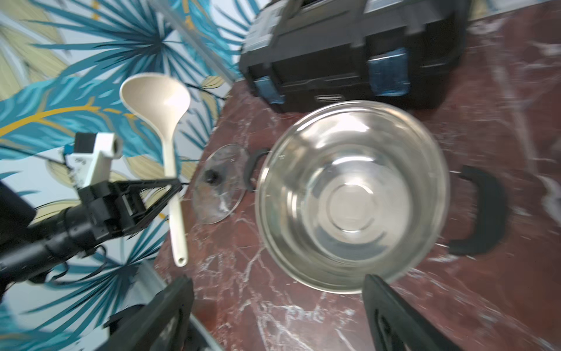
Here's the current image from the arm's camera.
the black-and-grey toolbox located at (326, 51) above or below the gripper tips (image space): above
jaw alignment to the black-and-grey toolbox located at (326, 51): right 80 mm, up 109 mm
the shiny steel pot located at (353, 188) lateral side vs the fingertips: right
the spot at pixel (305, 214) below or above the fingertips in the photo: above
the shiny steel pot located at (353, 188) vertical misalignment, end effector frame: down 106 mm
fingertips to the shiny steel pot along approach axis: 265 mm
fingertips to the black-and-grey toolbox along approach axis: 312 mm
